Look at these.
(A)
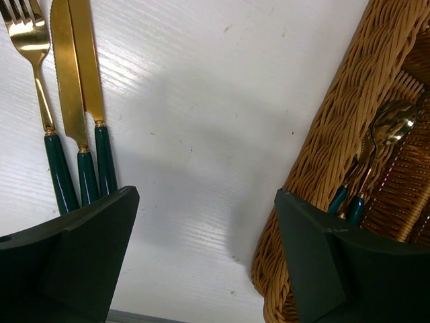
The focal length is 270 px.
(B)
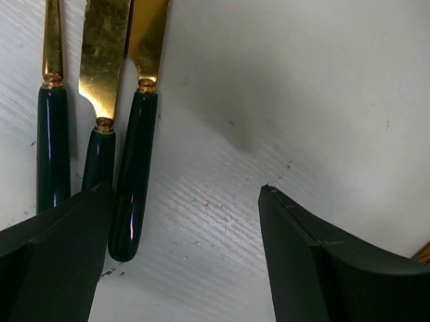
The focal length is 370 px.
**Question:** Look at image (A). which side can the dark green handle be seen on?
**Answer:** Left

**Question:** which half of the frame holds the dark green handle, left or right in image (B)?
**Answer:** Left

